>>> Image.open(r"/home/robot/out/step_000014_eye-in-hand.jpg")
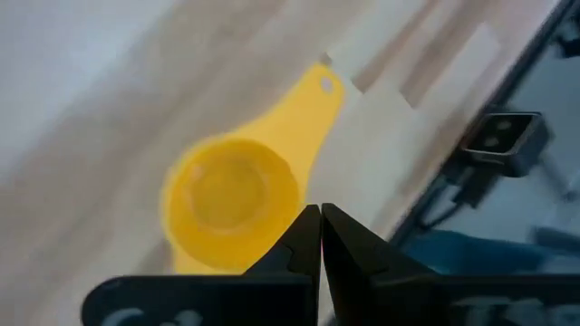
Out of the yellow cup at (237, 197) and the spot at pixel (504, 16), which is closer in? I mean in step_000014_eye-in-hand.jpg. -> the yellow cup at (237, 197)
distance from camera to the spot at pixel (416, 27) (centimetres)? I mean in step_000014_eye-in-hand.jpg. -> 23.9 cm
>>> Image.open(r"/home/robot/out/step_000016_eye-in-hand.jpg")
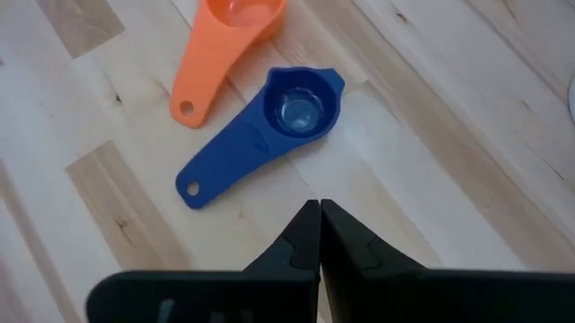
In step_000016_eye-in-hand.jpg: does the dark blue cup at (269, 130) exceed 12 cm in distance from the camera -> yes
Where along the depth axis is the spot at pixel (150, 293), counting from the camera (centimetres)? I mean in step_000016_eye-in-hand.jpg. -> 3.4 cm
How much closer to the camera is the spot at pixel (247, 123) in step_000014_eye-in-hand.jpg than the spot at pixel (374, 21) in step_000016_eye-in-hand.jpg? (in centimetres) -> 3.3 cm
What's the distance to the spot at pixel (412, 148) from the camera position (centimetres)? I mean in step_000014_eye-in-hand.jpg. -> 24.7 cm
